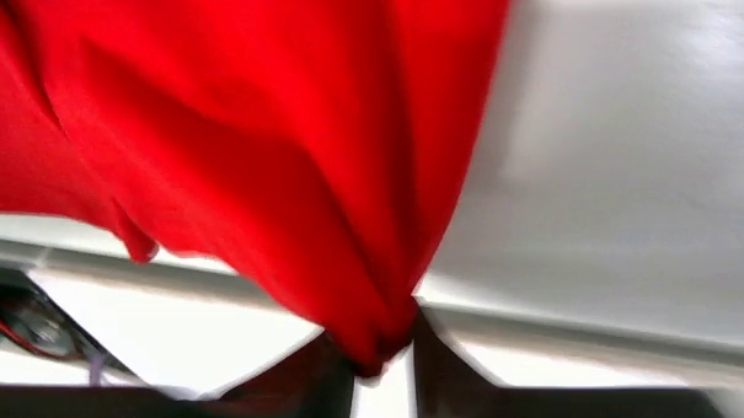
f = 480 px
Q: How much more must the gripper move forward for its fingers to be level with the red cloth at (263, 112)? A rough figure will do. Reply in plain English.
A: Around 1 in forward.
Q: Is the gripper's aim off the red cloth at (263, 112) by no more than 1 in? Write 1 for yes and 0 for no.
A: 0
